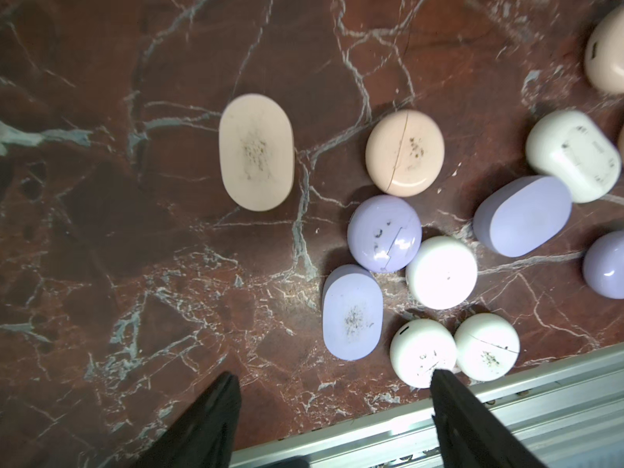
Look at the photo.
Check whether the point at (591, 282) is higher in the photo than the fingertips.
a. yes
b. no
a
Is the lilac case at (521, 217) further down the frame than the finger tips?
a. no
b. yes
a
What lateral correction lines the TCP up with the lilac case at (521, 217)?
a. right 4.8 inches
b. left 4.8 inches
a
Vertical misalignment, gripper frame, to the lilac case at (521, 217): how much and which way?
Up 0.8 inches
